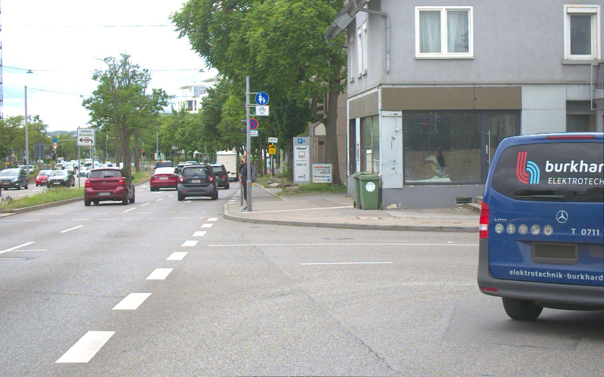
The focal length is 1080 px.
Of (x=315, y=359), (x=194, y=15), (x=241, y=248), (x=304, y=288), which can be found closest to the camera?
(x=315, y=359)

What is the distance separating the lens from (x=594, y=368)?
8.44m

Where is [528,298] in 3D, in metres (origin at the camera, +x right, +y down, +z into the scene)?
(2.01, 1.00, 9.50)

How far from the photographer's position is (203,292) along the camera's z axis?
506 inches

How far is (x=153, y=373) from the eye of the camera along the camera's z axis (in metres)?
7.87

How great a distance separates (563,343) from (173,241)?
1307 centimetres

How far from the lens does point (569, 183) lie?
30.9 ft

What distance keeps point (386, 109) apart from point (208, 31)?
1950 cm

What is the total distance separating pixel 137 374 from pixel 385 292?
5.94 m

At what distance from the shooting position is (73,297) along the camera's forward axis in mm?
12344

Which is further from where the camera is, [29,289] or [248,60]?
[248,60]

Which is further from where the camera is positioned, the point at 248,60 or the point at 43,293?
the point at 248,60

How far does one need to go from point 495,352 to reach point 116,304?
4.61 m

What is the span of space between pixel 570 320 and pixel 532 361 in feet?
9.26

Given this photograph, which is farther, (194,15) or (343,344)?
(194,15)

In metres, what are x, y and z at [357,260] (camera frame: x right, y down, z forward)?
(0.92, 1.23, 17.45)

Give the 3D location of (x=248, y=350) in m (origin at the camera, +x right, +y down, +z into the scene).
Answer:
(-0.43, 1.36, 8.91)

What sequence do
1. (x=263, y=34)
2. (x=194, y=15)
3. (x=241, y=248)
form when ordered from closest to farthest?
(x=241, y=248)
(x=263, y=34)
(x=194, y=15)

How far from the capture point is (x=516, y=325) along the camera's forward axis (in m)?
10.5

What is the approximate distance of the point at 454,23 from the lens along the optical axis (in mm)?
31137

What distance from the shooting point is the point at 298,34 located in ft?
151

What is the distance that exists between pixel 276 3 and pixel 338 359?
130ft

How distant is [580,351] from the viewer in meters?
9.21
